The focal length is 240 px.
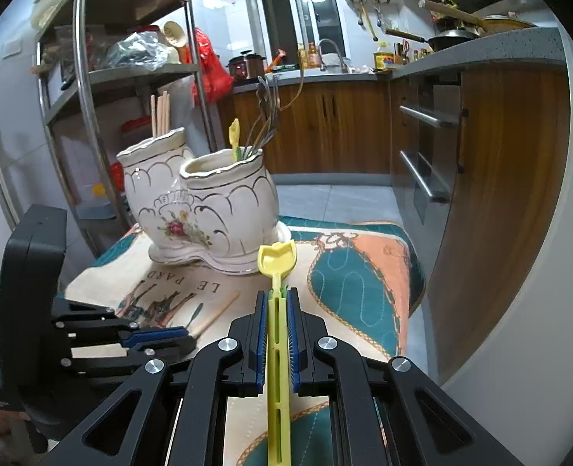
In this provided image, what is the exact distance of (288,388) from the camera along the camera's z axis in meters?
0.09

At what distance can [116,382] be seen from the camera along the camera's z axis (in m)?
0.09

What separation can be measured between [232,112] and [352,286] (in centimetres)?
166.4

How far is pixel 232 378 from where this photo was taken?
0.213 feet

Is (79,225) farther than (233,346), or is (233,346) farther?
(79,225)

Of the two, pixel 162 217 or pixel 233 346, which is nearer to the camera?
pixel 233 346

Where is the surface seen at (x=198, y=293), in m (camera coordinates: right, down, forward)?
(-0.091, 0.062, 0.231)

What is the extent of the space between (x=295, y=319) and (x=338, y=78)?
154.2 cm

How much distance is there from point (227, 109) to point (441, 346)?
1.78 metres

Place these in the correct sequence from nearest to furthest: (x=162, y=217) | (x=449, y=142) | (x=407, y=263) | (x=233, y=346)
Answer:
(x=233, y=346) < (x=162, y=217) < (x=407, y=263) < (x=449, y=142)

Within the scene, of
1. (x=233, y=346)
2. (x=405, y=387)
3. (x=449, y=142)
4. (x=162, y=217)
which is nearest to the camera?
(x=405, y=387)

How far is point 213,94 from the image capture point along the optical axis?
1.26 m

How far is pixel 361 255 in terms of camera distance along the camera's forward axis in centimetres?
24.4

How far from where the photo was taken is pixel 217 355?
0.230 ft

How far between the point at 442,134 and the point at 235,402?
71.6 centimetres

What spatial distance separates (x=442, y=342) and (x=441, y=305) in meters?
0.10

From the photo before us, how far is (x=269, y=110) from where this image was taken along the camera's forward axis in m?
0.17

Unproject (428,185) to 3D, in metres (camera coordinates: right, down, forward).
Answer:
(0.435, -0.148, 0.631)

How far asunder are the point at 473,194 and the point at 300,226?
378 mm

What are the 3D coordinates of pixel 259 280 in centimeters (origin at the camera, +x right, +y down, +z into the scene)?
(-2.7, 4.8, 23.8)

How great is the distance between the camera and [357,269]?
0.751 ft

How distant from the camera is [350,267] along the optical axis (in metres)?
0.23

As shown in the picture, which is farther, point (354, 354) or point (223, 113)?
point (223, 113)
